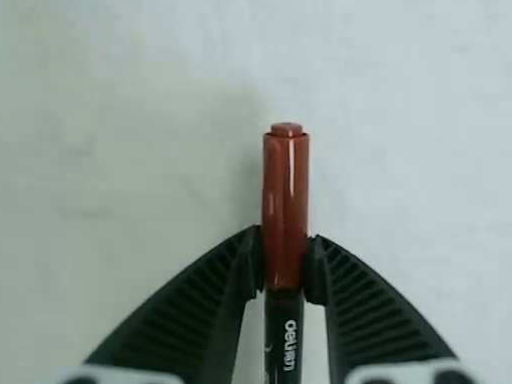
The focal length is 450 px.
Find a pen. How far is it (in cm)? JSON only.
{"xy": [285, 193], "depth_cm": 12.6}
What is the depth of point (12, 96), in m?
0.146
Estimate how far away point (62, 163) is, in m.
0.153
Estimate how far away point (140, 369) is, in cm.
8.1
